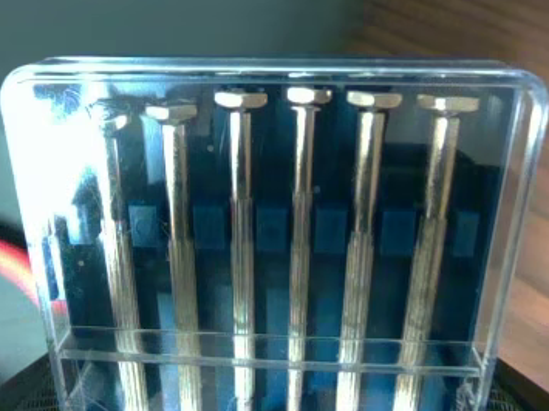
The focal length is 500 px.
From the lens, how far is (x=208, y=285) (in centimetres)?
7.6

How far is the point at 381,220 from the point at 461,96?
0.02 metres

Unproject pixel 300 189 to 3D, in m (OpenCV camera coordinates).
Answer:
(0.004, -0.002, 0.071)

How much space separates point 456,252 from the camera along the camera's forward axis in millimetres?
73

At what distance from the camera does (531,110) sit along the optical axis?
6.7cm

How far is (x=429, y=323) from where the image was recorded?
0.252 feet

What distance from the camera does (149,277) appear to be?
0.08 metres

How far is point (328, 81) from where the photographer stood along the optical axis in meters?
0.07

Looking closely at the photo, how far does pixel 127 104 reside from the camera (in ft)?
0.22

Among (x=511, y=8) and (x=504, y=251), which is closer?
(x=504, y=251)

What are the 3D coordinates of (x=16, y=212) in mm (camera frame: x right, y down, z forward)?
(-116, 3, 220)

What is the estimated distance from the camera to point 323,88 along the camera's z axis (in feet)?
0.22

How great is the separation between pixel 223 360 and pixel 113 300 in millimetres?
20

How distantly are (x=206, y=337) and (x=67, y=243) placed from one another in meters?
0.03

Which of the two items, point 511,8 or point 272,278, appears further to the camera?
point 511,8

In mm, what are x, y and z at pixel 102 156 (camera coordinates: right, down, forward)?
(-24, -7, 70)

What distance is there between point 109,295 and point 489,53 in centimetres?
16.2

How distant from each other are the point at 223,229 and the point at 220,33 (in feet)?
0.46

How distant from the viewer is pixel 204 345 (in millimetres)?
79

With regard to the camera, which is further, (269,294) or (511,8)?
(511,8)

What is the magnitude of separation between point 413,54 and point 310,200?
135 mm
